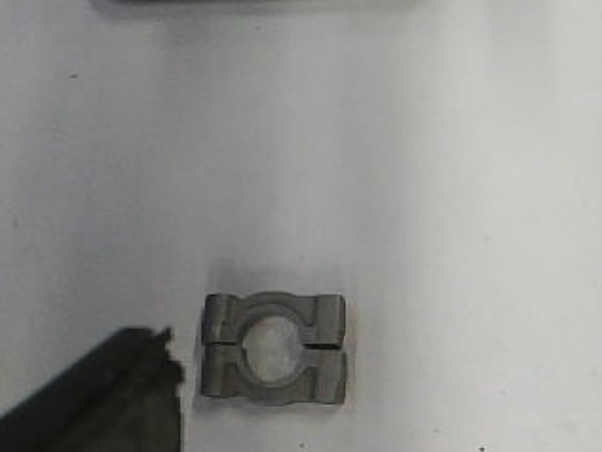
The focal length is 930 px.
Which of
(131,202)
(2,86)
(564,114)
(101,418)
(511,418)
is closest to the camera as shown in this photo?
(101,418)

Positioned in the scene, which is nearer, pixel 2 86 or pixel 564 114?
pixel 564 114

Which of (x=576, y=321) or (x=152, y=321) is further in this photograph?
(x=152, y=321)

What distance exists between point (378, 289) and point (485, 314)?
0.137 feet

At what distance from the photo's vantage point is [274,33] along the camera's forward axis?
15.79 inches

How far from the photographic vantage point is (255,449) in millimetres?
350

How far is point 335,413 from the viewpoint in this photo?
34.8 cm

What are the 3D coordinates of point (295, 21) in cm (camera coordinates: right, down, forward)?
(-0.3, -8.8, 40.1)

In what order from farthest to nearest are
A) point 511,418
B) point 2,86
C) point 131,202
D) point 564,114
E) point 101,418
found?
point 2,86
point 131,202
point 564,114
point 511,418
point 101,418

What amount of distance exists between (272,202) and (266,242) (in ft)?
0.06

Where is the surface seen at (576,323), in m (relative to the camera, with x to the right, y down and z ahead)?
(0.102, 0.037, 0.340)

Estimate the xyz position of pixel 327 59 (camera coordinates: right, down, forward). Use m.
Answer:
(0.011, -0.070, 0.393)

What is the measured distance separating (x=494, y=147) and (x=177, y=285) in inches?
5.37

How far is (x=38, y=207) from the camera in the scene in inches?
15.58

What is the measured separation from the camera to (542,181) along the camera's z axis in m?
0.36

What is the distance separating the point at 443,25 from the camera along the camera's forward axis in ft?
1.27

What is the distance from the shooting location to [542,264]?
0.35 metres

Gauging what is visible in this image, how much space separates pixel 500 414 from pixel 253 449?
9.1 cm

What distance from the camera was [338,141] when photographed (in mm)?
381

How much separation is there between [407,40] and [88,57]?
0.451ft

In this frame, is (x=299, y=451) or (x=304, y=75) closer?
(x=299, y=451)

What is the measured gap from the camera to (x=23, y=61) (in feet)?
1.37

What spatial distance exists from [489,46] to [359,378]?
14.7 centimetres
